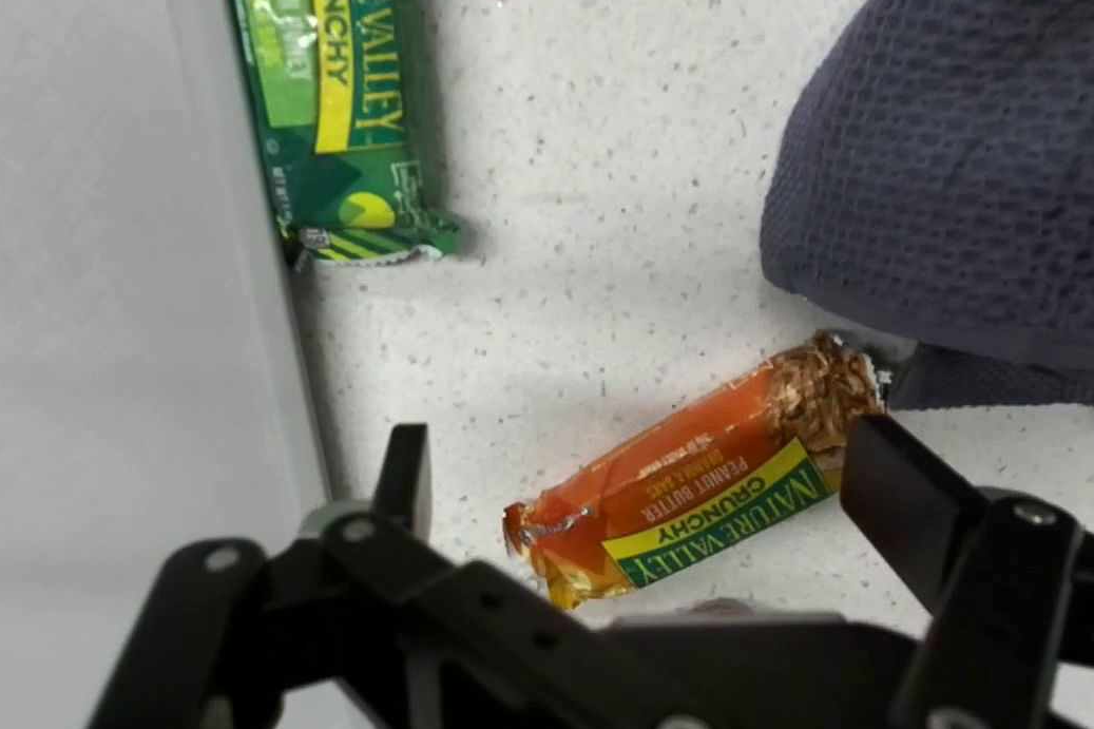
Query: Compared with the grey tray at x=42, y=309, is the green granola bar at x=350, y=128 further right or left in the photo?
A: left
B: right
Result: B
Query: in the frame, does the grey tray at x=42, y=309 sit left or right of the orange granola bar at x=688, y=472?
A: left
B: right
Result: A
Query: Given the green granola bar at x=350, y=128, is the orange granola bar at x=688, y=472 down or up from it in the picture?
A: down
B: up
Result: A
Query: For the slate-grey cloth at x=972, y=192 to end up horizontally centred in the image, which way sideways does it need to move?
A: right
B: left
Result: B
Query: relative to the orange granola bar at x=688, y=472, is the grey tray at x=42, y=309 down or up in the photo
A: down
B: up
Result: B
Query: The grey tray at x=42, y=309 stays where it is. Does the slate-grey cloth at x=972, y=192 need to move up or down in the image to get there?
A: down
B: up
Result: A
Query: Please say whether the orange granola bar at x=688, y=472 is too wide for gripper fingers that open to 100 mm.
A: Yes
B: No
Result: B
